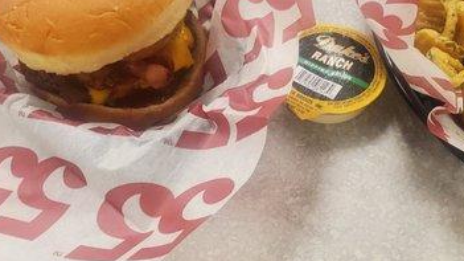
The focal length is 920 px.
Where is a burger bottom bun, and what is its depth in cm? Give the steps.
Position in the image: (143, 111)
Opposite edges: (68, 117), (202, 70)
Span in pixels = √((202 - 68)² + (117 - 70)²) = 142 px
Real span ≈ 8.0 cm
Distance from the camera = focal length × real span / span in pixels = 920 × 8.0 / 142 = 51.8 cm
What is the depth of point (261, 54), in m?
0.52
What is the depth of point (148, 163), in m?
0.48
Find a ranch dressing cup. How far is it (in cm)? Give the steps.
Position in the image: (335, 74)
Opposite edges: (311, 119), (357, 32)
Span in pixels = √((357 - 311)² + (119 - 32)²) = 98 px
Real span ≈ 5.8 cm
Distance from the camera = focal length × real span / span in pixels = 920 × 5.8 / 98 = 54.4 cm
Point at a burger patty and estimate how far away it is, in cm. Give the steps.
Position in the image: (124, 76)
Opposite edges: (32, 84), (191, 60)
Span in pixels = √((191 - 32)² + (84 - 60)²) = 161 px
Real span ≈ 9.1 cm
Distance from the camera = focal length × real span / span in pixels = 920 × 9.1 / 161 = 52.0 cm
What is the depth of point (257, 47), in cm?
52.1
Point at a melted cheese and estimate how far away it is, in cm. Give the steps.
Position in the image: (168, 52)
Opposite edges: (90, 101), (193, 40)
Span in pixels = √((193 - 90)² + (101 - 40)²) = 120 px
Real span ≈ 6.9 cm
Distance from the camera = focal length × real span / span in pixels = 920 × 6.9 / 120 = 52.9 cm
